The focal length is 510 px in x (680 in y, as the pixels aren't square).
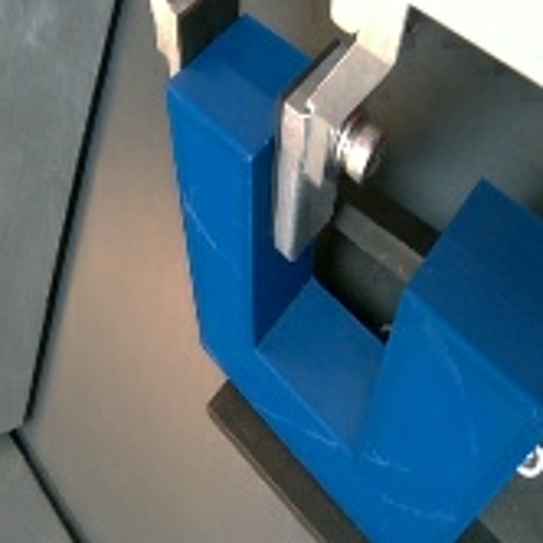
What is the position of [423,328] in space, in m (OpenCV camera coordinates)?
(0.030, 0.009, 0.105)

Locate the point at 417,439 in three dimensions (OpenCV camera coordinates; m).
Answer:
(0.035, 0.031, 0.126)

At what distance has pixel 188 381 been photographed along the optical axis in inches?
10.20

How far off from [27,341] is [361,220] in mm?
251

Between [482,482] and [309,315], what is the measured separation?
0.073 metres

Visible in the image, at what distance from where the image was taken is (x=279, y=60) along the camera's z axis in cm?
13.1

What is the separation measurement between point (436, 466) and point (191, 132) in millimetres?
86

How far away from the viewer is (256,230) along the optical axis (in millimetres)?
134

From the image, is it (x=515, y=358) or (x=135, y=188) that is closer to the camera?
(x=515, y=358)

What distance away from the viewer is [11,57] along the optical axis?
0.267 m

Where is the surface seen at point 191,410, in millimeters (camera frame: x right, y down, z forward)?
(-41, 54, 259)

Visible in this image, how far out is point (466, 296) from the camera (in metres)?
0.104

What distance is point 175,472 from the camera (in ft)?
0.877

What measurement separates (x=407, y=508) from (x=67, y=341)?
0.239 meters

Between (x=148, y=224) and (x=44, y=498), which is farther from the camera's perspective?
(x=44, y=498)

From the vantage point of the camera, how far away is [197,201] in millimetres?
143

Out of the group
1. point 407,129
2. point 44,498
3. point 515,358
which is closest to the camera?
point 515,358

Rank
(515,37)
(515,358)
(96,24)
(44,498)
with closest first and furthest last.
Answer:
(515,37), (515,358), (96,24), (44,498)

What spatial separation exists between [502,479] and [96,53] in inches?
9.81

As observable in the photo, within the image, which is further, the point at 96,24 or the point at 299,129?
the point at 96,24

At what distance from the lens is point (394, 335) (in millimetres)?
114

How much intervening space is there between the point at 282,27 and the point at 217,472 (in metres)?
0.159

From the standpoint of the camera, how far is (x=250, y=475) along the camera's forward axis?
0.240 metres
